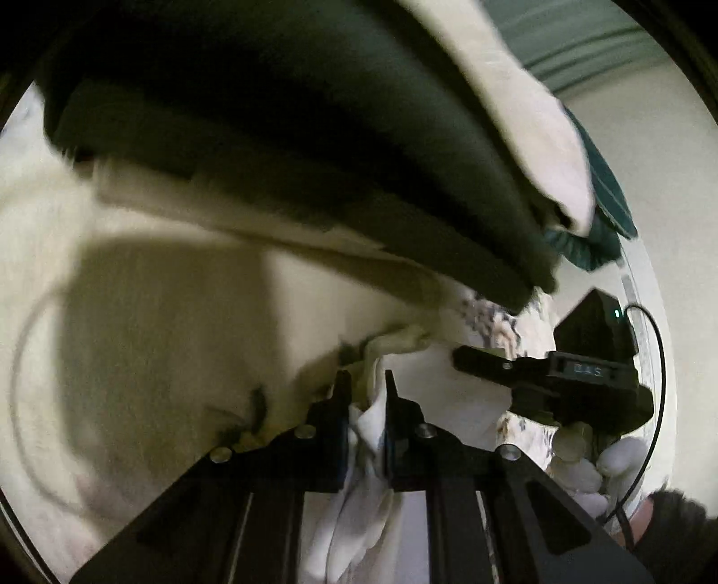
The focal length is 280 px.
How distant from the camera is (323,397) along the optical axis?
0.456 feet

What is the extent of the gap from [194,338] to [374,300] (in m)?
0.117

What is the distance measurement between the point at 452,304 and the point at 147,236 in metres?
0.249

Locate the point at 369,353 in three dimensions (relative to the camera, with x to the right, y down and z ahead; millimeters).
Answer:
(5, 28, 156)

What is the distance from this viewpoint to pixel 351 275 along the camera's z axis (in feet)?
0.581

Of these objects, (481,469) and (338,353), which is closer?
(481,469)

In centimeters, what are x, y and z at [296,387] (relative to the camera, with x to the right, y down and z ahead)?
(-3.2, 4.2, 13.0)

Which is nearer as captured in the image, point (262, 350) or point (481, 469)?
point (481, 469)

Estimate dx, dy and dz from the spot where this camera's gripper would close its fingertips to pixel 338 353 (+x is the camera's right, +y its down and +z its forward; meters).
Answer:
(-0.012, -0.007, 0.024)

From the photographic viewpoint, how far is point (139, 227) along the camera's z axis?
92 millimetres

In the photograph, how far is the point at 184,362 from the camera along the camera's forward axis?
0.315ft

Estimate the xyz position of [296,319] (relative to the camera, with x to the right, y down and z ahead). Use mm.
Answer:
(-33, 8, 141)

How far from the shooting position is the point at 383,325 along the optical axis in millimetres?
185

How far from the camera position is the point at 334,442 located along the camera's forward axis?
77mm

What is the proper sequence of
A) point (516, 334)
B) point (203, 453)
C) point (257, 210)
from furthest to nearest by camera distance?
point (516, 334) → point (257, 210) → point (203, 453)

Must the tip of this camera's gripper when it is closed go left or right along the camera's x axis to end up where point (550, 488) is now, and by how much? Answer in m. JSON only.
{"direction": "right", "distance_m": 0.050}

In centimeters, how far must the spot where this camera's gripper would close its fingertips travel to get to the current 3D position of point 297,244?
7.9

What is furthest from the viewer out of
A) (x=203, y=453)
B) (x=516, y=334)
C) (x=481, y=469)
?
(x=516, y=334)

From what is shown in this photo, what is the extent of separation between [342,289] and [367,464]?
106mm

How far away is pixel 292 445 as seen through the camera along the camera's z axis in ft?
0.243

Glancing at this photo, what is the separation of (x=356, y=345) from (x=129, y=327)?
0.407 ft

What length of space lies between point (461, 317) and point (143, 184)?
0.279 metres

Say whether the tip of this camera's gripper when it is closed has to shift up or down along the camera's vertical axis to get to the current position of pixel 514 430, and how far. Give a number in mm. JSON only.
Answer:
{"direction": "down", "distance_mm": 133}

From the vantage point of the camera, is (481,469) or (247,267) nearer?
(481,469)

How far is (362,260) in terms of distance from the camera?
188 millimetres

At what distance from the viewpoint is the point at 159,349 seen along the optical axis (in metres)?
0.090

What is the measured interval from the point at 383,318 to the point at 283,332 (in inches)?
3.01
